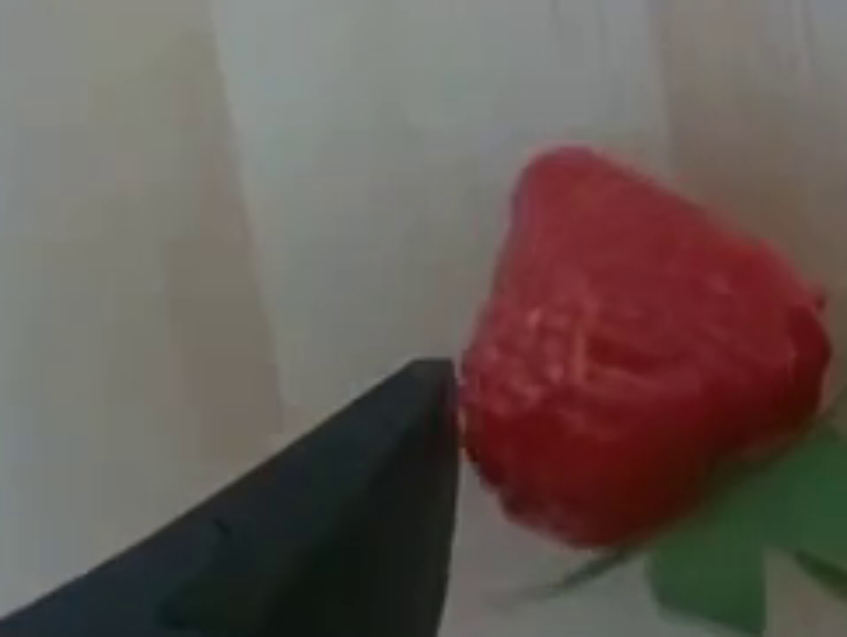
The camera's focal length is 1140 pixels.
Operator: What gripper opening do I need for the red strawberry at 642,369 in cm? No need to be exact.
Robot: 3 cm.
